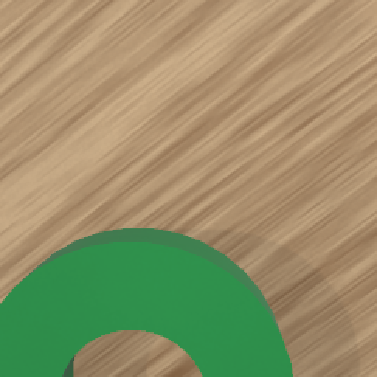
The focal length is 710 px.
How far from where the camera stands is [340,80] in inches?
6.35

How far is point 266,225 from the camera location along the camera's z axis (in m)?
0.17

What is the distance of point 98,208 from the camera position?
165 millimetres

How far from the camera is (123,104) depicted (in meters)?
0.16

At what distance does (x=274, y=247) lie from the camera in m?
0.17

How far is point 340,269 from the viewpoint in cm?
16.5
